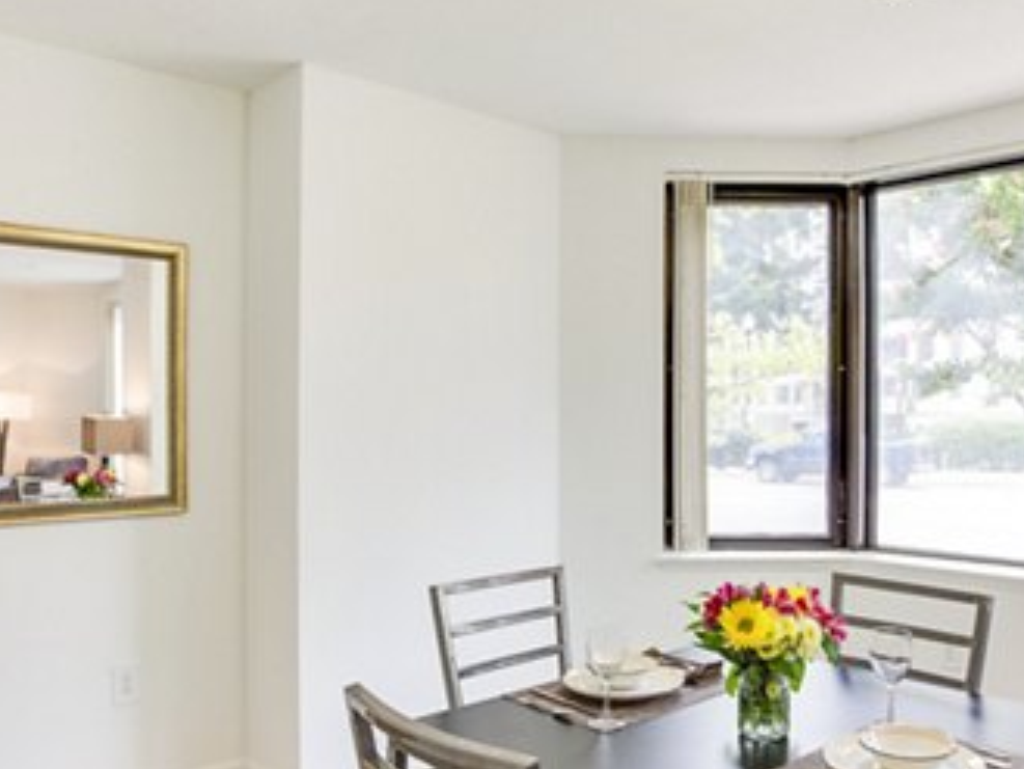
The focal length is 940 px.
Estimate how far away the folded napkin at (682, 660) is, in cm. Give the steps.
Edge pixels: (652, 646), (717, 678)
True span ≈ 17.3 cm
Apparent span = √((717 − 652)² + (678 − 646)²) = 72 px
Depth = focal length × true span / apparent span = 940 × 17.3 / 72 = 225.9 cm
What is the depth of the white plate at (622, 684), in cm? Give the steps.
Edge pixels: (561, 683), (683, 683)
True span ≈ 26.7 cm
Apparent span = 683 − 561 = 122 px
Depth = focal length × true span / apparent span = 940 × 26.7 / 122 = 205.7 cm
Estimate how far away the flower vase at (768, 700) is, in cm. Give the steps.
Edge pixels: (764, 669), (764, 743)
True span ≈ 14.0 cm
Apparent span = 743 − 669 = 74 px
Depth = focal length × true span / apparent span = 940 × 14.0 / 74 = 177.8 cm
